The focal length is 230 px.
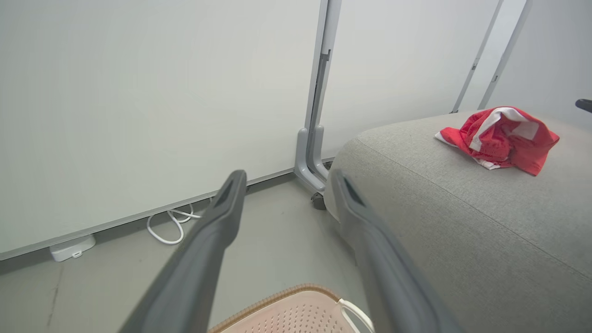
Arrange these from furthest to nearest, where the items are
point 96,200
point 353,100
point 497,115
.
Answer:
point 353,100, point 96,200, point 497,115

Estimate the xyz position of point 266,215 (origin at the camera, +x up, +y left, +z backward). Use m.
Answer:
(-0.189, 0.102, -0.762)

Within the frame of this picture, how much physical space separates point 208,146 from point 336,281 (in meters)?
0.507

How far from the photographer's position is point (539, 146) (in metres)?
0.374

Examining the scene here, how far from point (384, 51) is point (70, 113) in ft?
3.101

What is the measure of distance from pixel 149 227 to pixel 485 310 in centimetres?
80.7

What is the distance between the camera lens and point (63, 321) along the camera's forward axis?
435mm

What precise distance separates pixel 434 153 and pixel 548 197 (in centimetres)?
18.5

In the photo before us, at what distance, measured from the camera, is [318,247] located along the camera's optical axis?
0.673m

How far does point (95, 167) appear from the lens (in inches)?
19.74

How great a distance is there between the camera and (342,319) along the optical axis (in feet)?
1.252

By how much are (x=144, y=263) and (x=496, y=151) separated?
0.826 meters

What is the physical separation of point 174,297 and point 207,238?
0.061ft

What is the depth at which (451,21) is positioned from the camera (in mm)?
969

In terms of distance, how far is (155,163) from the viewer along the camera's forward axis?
57.7 centimetres

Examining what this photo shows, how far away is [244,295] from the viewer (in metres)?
0.534

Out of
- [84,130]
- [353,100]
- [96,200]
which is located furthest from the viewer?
[353,100]

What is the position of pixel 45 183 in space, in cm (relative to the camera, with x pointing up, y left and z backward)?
(-5.2, 54.5, -45.8)

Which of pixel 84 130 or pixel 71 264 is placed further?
pixel 71 264

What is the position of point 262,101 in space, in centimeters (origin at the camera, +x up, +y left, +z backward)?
(17.6, 9.9, -67.1)

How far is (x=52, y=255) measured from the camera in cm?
53.5

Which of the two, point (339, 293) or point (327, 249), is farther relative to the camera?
point (327, 249)

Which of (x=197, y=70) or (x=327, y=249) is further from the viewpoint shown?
(x=327, y=249)
